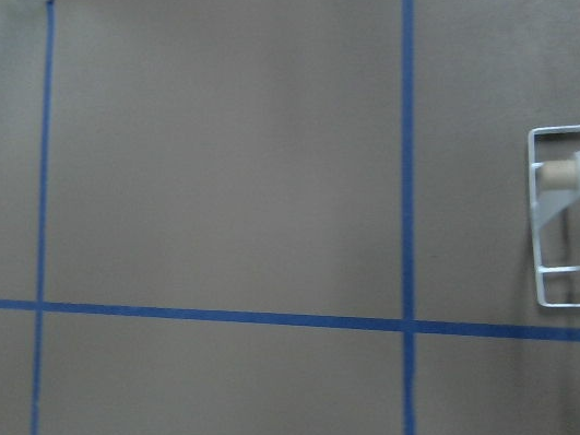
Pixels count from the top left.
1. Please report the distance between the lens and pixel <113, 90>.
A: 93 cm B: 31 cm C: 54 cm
C
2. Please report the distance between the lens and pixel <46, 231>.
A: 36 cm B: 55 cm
B
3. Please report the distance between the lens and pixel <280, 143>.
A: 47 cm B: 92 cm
A
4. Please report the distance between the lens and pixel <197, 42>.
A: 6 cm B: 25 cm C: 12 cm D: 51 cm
D
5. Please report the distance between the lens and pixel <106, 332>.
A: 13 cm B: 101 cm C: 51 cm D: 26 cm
C
